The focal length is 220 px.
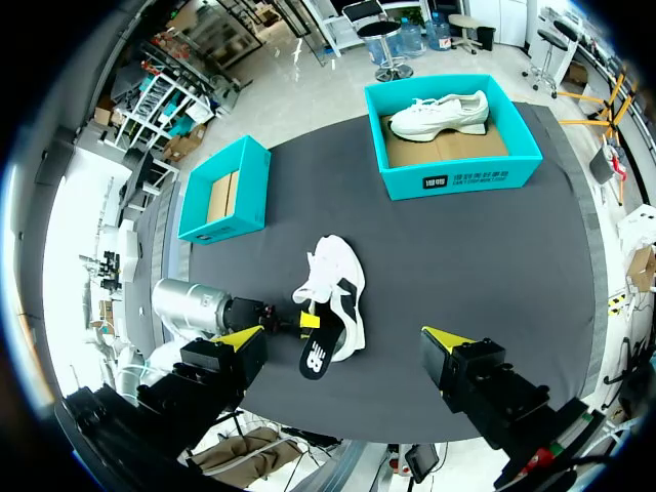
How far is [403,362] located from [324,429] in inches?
13.05

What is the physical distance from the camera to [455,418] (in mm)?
365

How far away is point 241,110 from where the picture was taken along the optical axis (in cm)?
230.2

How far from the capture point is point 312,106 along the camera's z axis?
1783mm

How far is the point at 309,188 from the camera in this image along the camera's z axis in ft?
2.021

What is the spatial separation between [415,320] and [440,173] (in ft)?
1.060

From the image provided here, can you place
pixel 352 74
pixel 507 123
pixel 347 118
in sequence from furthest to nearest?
pixel 352 74, pixel 347 118, pixel 507 123

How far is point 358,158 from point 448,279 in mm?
404

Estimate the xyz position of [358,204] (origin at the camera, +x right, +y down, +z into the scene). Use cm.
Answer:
(3.7, -12.5, 55.1)

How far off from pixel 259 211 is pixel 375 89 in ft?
1.640

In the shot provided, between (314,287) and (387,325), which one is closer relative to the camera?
(314,287)

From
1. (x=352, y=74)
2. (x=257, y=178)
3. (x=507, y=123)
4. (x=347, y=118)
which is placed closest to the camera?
(x=507, y=123)

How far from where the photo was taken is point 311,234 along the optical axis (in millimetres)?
587

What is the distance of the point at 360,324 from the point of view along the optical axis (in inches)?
18.62

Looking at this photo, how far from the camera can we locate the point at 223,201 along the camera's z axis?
754 mm

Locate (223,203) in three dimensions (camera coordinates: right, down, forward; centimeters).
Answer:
(-48.1, -19.6, 75.3)

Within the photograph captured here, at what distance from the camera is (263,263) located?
63.2 centimetres

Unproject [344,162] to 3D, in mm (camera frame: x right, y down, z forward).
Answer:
(2, -261, 588)

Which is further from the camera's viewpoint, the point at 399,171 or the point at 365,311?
the point at 365,311

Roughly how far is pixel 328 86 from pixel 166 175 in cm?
337.2

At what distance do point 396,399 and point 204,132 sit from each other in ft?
13.154

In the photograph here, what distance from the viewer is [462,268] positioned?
0.436 metres

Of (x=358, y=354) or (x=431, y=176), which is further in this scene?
(x=358, y=354)
